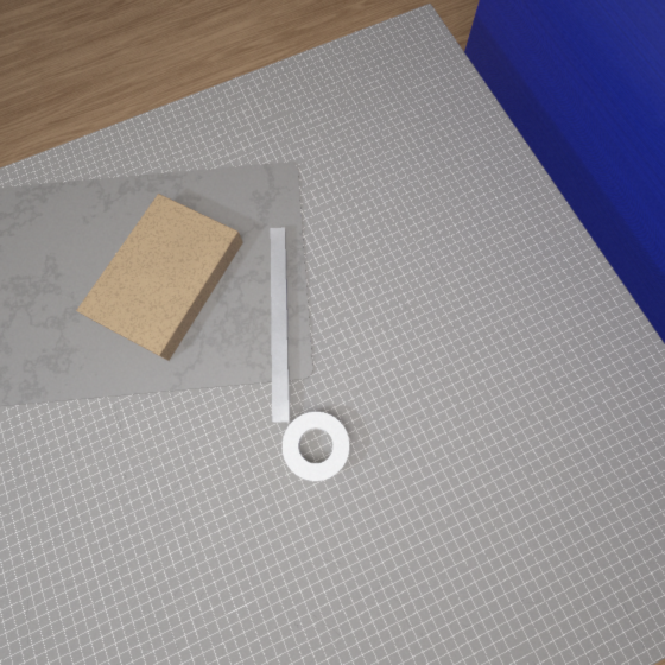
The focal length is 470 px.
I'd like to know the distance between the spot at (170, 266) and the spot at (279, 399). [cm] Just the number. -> 17.1
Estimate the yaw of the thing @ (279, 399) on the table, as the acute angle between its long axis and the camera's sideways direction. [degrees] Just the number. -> 87
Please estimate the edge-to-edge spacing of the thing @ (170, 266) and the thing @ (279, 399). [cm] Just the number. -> 3.0
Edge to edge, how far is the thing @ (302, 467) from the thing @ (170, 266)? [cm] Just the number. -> 13.8
